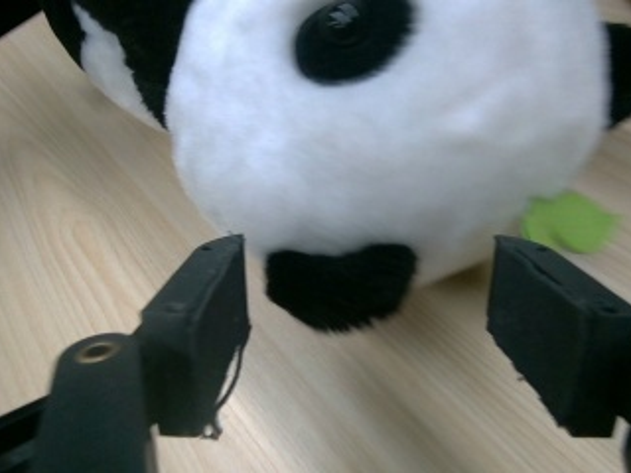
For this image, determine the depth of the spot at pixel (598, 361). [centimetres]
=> about 6.5 centimetres
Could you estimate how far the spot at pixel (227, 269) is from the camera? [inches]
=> about 3.3 inches
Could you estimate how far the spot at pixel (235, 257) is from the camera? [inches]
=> about 3.5 inches
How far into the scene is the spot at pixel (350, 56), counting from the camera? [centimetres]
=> about 9.5 centimetres
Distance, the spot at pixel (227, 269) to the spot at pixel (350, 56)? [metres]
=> about 0.054 metres
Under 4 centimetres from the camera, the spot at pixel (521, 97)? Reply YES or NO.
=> NO
